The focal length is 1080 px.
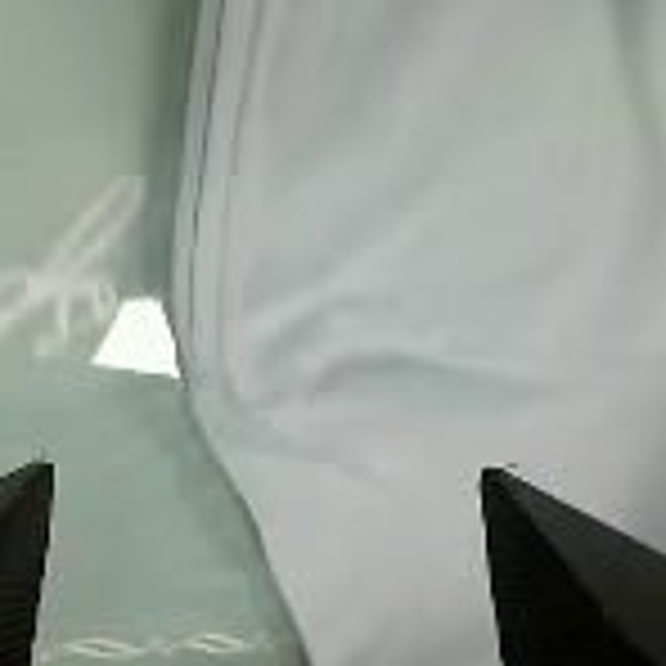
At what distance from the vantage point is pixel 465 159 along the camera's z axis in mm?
242

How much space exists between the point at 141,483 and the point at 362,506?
0.065 metres

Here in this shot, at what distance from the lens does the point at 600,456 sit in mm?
330

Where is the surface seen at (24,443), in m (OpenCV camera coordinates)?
(-0.070, 0.025, 0.244)

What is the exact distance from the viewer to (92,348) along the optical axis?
0.236 metres

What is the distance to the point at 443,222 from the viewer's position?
249 mm

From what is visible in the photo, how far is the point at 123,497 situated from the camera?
0.875 ft

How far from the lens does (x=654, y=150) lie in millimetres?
261

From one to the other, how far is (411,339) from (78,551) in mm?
100

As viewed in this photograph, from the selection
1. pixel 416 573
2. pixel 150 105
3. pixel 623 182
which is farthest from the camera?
pixel 416 573

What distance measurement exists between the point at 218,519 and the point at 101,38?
0.451 ft

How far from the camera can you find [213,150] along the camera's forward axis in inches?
8.51

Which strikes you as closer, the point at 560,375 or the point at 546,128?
the point at 546,128

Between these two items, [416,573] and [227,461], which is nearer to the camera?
[227,461]

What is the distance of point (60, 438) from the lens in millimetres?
248

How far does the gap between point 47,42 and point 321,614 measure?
0.195m

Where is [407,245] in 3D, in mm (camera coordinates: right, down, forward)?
(17, -20, 249)

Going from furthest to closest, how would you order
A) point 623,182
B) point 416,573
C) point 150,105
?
point 416,573, point 623,182, point 150,105

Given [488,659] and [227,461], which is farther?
[488,659]

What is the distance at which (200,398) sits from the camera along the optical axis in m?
0.255

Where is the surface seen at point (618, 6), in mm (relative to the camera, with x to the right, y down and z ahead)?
(60, -69, 232)

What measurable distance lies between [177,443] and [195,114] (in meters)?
0.088

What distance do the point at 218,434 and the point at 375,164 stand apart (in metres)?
0.079
